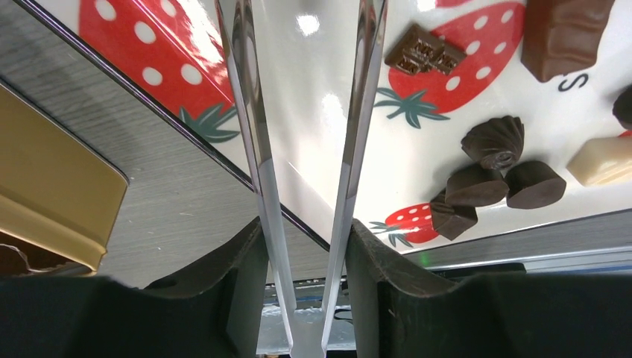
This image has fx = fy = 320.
Forward distance along the gripper's axis, fingertips to the chocolate @ (x=565, y=22)? Give it in millimetres. Return JSON.
Answer: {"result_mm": 25}
How far would my fingertips travel in a straight line to get to the printed strawberry @ (x=407, y=225)? Give it in millimetres. Return JSON.
Answer: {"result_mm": 130}
How far apart sideways are the gripper tips and the chocolate @ (x=565, y=22), and in what direction? Give it in millimetres. Return JSON. Count right as positive.
Answer: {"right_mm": 86}
